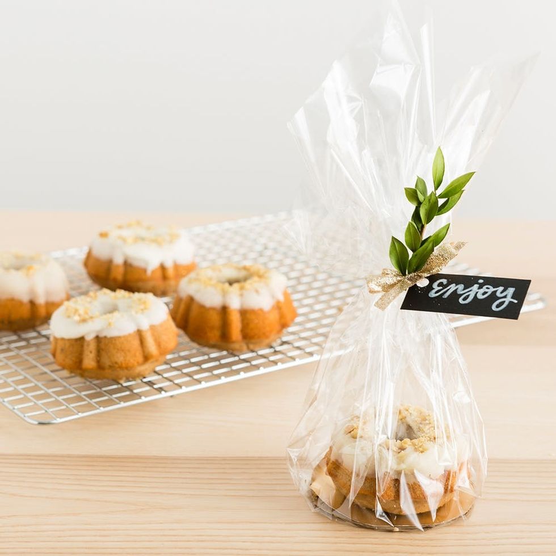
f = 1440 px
distance the black gift tag at column 468, row 295 and the golden brown cake at column 397, row 463
Answer in cm. Reply in plain English.

I'd say 11.0 cm.

length the gold ribbon bow please
Answer in cm. Reply in plain English.

My estimate is 6.6 cm.

Estimate the physical length of the white icing glaze at column 393, row 458 from the picture. Answer in cm. Reply in plain English.

8.1 cm, roughly.

What is the maximum extent of the green leaf sprig, in cm? Reply in plain English.

close to 7.6 cm

How long is the black gift tag physically, in cm? Reply in plain English.

It comes to about 7.3 cm.

